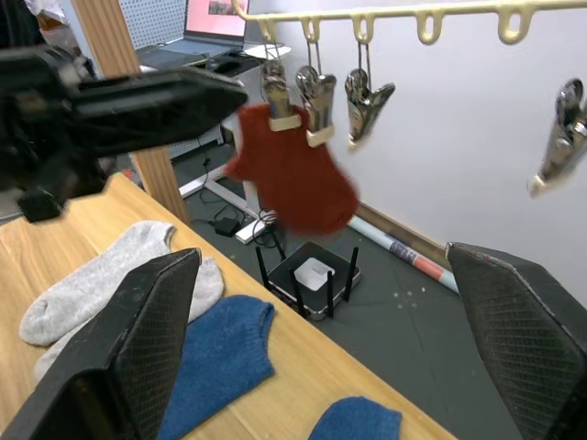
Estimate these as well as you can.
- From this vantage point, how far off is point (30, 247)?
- 469 millimetres
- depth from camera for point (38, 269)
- 435 millimetres
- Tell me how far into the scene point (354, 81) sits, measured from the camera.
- 204 millimetres
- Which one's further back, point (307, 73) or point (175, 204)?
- Point (175, 204)
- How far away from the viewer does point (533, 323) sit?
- 68 millimetres
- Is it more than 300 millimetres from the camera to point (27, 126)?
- No
